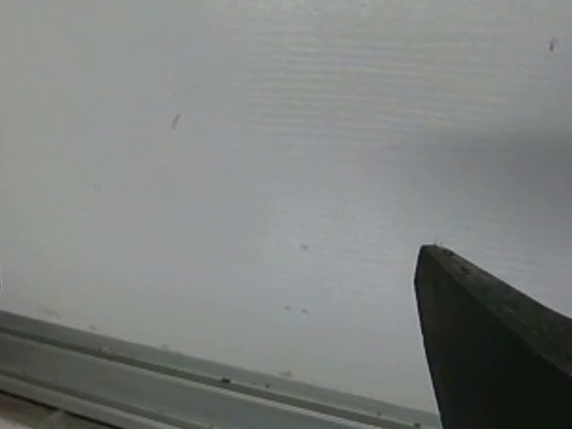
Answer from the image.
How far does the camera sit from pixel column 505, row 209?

The depth is 24.5 centimeters.

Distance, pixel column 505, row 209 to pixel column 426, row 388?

7.7 centimeters

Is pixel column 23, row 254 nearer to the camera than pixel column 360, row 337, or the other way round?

The nearer one is pixel column 360, row 337.

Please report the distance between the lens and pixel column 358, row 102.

Somewhere near 25.7 centimeters.

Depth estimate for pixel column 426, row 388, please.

Around 28.0 centimeters.

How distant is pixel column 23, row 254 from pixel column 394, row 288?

19.6 centimeters

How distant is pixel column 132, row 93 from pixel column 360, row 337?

Roughly 13.5 centimeters.

